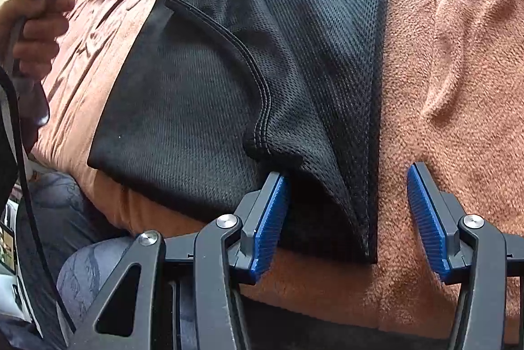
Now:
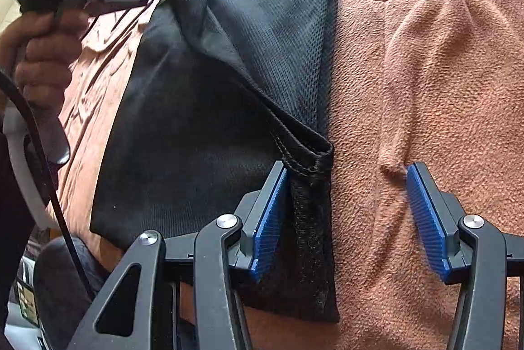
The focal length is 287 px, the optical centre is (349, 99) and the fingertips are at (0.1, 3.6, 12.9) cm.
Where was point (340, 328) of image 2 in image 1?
[374, 273]
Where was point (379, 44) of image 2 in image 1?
out of view
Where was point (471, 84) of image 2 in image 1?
[513, 47]
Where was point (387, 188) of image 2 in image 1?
[432, 128]
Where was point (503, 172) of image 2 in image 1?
out of view
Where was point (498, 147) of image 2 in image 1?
out of view
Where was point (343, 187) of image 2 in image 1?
[390, 123]
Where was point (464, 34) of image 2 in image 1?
[509, 4]
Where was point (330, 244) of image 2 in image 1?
[375, 179]
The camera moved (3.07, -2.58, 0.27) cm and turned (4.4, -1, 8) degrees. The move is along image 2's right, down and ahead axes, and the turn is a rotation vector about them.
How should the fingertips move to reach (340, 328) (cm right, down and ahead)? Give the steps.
Match in image 1: (374, 273)
Lens distortion: too large to triangulate
Estimated depth ≈ 11.0 cm
Right of the camera ≈ -0.5 cm
Down from the camera ≈ 11.6 cm
From the fingertips = (right, down, depth) - fingertips = (-0.5, 11.6, 11.0) - (0.1, 3.6, 12.9) = (-0.6, 8.0, -1.9) cm
Would the fingertips close on that exact spot? no
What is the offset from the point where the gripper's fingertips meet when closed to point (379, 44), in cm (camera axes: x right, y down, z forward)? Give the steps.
Match in image 1: out of view, so can't triangulate
Estimated depth ≈ 18.4 cm
Right of the camera = (x - centre x) × depth / focal length = (379 - 349) × 18.4 / 287 = 1.9 cm
Down from the camera = (y - centre y) × depth / focal length = (44 - 99) × 18.4 / 287 = -3.5 cm
From the fingertips = (right, down, depth) - fingertips = (1.9, -3.5, 18.4) - (0.1, 3.6, 12.9) = (1.8, -7.1, 5.5) cm
Would the fingertips close on that exact spot? no
